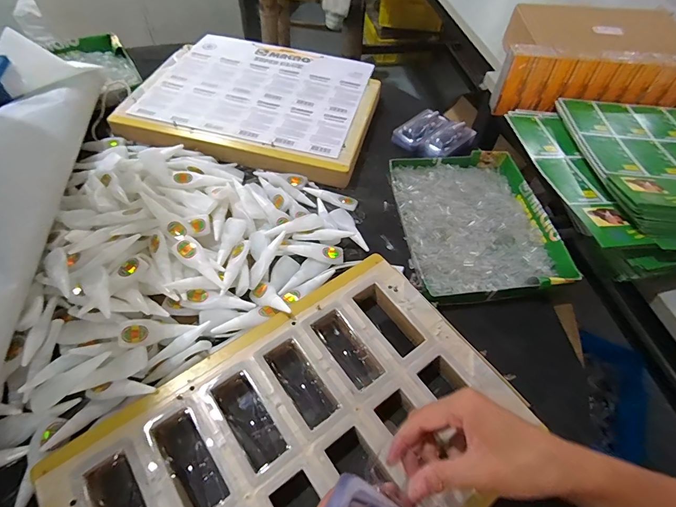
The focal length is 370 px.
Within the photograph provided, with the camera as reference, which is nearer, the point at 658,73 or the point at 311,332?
the point at 311,332

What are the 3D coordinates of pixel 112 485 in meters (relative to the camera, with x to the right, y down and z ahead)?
(-0.203, 0.208, 0.335)

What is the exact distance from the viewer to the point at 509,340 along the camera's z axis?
0.49 meters

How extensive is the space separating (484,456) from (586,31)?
91.4 centimetres

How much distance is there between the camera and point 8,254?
414 mm

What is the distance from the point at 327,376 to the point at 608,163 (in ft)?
1.73

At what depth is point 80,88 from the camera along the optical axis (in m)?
0.61

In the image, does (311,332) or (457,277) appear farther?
(457,277)

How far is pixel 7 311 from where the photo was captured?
0.40 meters

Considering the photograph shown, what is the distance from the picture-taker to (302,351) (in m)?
0.41

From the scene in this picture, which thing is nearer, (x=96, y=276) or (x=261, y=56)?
(x=96, y=276)

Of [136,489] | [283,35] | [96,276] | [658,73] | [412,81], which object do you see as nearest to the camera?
[136,489]

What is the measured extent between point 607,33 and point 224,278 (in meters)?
0.92

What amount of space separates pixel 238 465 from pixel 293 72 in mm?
673

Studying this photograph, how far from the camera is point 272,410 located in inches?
14.82

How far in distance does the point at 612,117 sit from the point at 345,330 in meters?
0.62

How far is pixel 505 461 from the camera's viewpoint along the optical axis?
25.8 centimetres

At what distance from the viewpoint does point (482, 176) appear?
0.63 m

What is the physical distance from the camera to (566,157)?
1.982 feet

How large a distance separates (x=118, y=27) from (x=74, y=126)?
6.823ft

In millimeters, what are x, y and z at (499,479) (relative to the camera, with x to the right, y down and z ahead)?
(111, 155, 256)

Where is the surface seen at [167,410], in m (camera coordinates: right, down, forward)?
(-0.169, 0.155, 0.370)

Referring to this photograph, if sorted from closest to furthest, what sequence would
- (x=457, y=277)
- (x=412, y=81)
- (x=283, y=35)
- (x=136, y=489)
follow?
(x=136, y=489) < (x=457, y=277) < (x=283, y=35) < (x=412, y=81)
